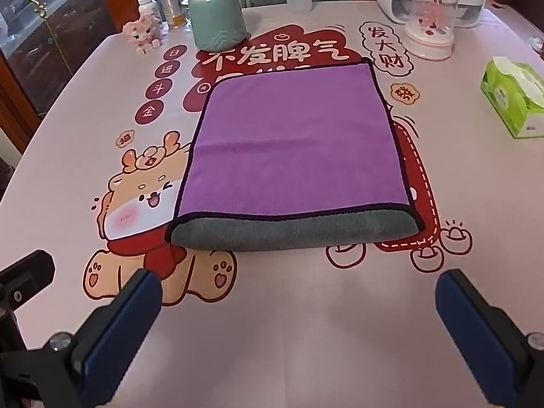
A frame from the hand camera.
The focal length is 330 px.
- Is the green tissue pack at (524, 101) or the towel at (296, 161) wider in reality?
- the towel
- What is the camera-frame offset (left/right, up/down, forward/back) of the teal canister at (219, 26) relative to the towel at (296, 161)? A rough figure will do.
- 15 cm left, 27 cm up, 15 cm forward
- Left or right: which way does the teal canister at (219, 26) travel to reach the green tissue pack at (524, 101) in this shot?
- right
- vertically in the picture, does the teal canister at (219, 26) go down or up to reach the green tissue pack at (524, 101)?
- down
